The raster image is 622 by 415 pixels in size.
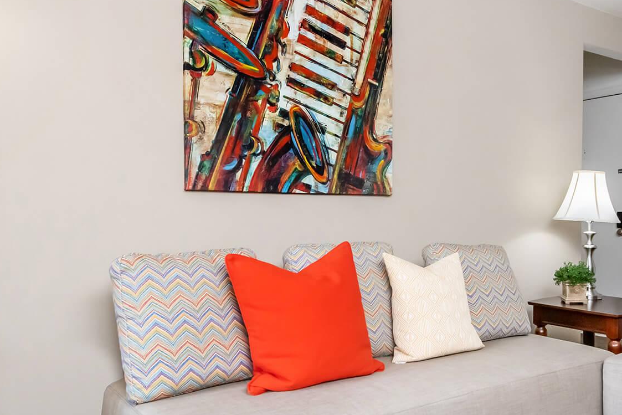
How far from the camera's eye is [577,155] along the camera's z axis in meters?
3.94

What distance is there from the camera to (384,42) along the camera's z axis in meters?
3.09

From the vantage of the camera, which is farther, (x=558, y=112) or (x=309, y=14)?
(x=558, y=112)

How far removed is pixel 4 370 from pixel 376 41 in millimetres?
1977

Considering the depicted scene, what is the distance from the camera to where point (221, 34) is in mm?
2688

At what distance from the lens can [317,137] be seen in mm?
2910

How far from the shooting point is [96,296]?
2457 millimetres

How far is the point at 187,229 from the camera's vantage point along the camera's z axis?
2.63m

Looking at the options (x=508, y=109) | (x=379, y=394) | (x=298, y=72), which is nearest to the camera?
(x=379, y=394)

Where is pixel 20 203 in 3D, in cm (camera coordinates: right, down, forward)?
(-92, -1, 235)

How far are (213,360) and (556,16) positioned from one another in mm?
2917

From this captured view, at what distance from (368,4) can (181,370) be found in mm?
1829

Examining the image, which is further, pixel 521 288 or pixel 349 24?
pixel 521 288

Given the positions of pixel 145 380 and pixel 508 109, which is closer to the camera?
pixel 145 380

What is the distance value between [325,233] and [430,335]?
0.69 meters

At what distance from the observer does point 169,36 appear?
103 inches

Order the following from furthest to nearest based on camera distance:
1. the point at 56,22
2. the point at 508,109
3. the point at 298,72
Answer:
the point at 508,109 > the point at 298,72 > the point at 56,22

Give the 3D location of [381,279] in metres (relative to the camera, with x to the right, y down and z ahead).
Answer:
(0.30, 0.30, 2.72)

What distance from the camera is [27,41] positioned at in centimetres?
238

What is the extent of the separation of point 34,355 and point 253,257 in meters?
0.78

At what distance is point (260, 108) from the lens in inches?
109

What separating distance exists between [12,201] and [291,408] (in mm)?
1153

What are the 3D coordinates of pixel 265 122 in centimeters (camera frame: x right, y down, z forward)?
(-17, -34, 278)
